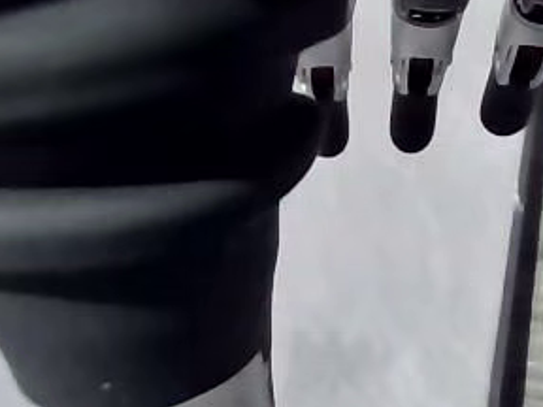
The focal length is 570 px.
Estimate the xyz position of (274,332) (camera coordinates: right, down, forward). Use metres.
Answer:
(0.002, 0.087, 0.377)

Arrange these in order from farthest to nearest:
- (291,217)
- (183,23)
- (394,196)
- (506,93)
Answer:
(394,196) → (291,217) → (506,93) → (183,23)

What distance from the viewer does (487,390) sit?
1.871 feet

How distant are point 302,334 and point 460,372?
0.766 feet

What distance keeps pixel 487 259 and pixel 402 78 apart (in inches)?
18.94

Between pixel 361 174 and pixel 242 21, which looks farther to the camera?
pixel 361 174

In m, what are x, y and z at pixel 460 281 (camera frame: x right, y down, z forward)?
(0.187, 0.077, 0.542)

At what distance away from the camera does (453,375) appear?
0.527 meters

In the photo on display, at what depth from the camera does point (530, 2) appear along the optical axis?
0.335 feet

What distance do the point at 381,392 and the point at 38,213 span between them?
443mm

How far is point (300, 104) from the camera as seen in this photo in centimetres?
6.3

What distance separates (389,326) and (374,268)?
0.055m

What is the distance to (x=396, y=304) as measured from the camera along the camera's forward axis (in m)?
0.468

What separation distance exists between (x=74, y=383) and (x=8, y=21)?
0.037m

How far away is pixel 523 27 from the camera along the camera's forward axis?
11.5cm

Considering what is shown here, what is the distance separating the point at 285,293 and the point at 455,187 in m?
0.239

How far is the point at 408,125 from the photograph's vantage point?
0.507ft

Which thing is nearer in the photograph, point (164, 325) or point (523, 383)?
point (164, 325)

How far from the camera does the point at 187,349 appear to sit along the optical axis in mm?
61

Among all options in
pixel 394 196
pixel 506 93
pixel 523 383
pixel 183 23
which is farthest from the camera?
pixel 523 383

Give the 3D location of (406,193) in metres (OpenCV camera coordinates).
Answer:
(0.116, -0.009, 0.480)

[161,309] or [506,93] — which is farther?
[506,93]

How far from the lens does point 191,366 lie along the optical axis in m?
0.062
